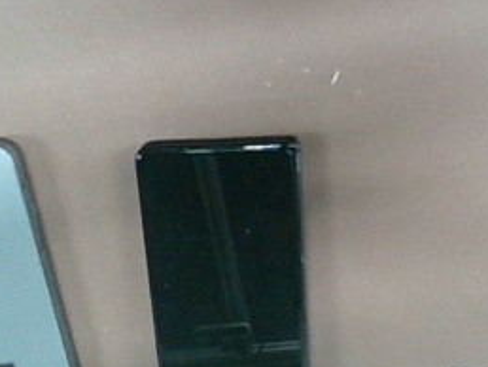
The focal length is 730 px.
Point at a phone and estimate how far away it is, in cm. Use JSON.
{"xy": [226, 288], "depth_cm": 33.4}
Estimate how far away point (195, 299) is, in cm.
33.7
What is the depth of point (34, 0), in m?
0.30
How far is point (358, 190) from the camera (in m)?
0.33
